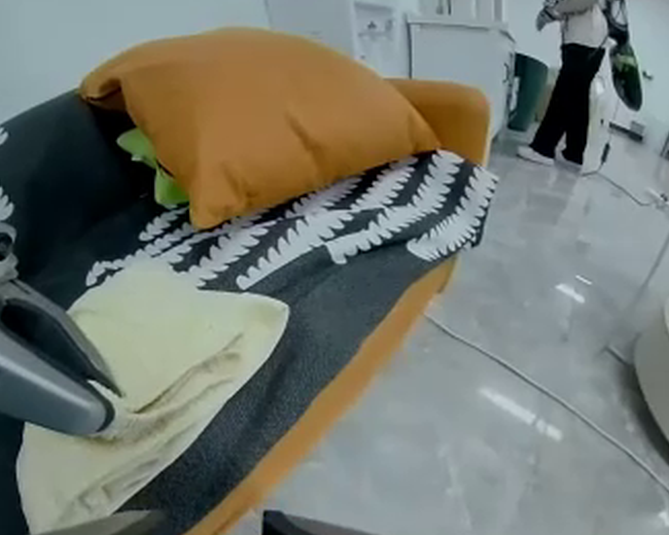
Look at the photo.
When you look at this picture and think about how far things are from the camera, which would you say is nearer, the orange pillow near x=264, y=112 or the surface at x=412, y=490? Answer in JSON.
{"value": "orange pillow near x=264, y=112"}
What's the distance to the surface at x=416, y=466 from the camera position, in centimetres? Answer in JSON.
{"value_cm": 52.7}
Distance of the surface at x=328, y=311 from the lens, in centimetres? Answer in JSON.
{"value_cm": 31.9}
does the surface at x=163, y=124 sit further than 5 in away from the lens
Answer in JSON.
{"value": true}
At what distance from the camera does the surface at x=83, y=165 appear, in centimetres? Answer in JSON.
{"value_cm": 49.6}
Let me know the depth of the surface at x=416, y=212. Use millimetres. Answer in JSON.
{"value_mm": 469}
